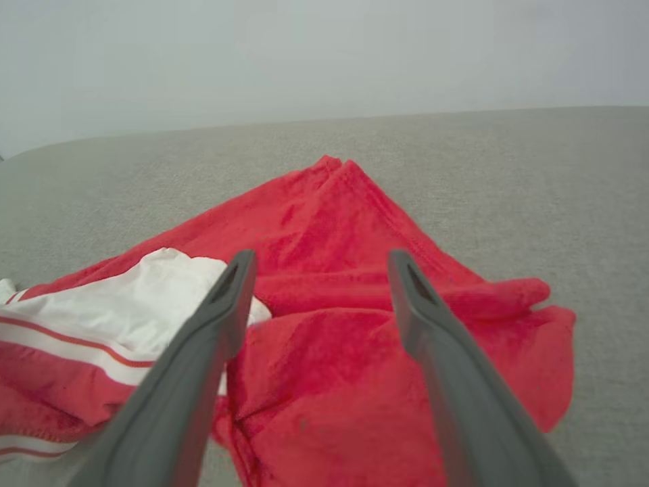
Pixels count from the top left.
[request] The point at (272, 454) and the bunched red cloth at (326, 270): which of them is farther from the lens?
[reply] bunched red cloth at (326, 270)
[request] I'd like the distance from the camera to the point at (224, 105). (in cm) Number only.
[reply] 62
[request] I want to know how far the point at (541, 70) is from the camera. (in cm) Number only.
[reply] 49
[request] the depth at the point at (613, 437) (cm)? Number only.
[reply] 16
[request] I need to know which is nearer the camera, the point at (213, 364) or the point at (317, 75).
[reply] point at (213, 364)
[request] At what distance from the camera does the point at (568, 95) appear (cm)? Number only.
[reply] 51
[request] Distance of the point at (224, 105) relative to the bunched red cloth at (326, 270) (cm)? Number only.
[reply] 52
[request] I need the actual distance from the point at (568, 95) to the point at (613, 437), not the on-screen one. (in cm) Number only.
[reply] 54
